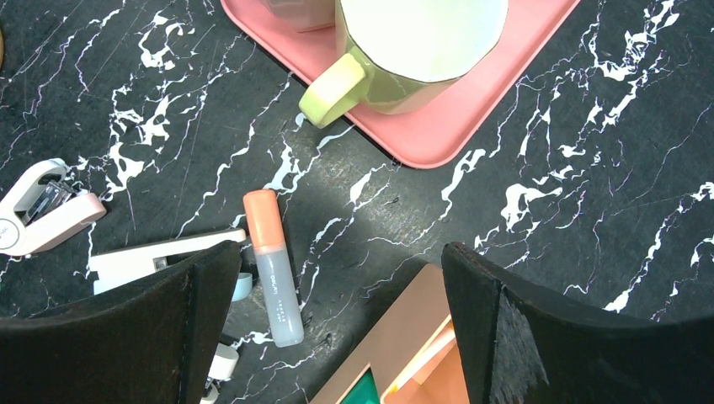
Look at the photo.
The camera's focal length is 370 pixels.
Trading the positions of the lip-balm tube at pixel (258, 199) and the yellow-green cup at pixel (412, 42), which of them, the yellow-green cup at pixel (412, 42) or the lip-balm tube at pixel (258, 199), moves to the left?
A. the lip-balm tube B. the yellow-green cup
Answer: B.
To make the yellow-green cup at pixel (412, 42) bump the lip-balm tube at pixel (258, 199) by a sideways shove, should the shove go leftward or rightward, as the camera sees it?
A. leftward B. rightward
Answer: A.
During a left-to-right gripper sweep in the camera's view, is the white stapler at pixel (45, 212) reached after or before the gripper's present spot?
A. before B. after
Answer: A.
